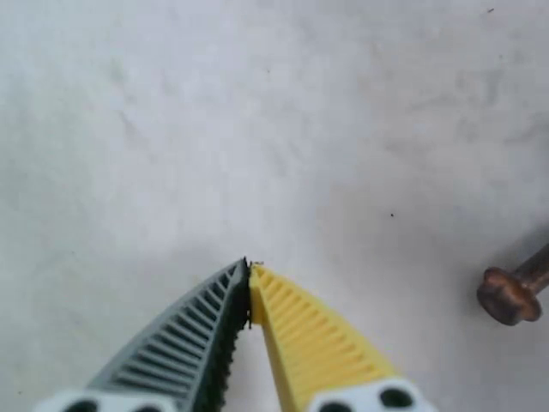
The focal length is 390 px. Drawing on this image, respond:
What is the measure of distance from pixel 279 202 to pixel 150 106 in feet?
0.228

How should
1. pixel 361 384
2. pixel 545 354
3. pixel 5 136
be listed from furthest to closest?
pixel 5 136, pixel 545 354, pixel 361 384

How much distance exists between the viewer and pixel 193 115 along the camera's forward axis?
0.533 feet

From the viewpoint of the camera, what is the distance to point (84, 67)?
172 mm

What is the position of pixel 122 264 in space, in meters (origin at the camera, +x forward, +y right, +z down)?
(0.151, -0.060, 0.022)

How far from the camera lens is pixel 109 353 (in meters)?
0.144

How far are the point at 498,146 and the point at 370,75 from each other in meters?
0.057

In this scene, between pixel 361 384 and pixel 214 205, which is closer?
pixel 361 384

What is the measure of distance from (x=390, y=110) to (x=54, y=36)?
154 mm

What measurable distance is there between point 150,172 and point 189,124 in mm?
26

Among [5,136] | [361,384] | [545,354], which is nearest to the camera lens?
[361,384]

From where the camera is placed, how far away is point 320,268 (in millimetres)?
145

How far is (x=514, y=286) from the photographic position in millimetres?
127

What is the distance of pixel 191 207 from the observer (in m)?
0.154

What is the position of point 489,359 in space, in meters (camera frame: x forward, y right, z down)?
(0.134, 0.074, 0.052)

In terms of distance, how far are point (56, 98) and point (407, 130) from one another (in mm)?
150

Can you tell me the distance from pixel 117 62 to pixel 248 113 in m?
0.064

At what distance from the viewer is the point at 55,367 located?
0.473 ft

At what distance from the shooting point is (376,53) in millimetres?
162

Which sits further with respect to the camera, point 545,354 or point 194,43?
point 194,43

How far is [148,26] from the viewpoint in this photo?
17.4 cm

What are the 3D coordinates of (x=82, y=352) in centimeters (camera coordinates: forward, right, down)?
(14.5, -7.2, 5.4)
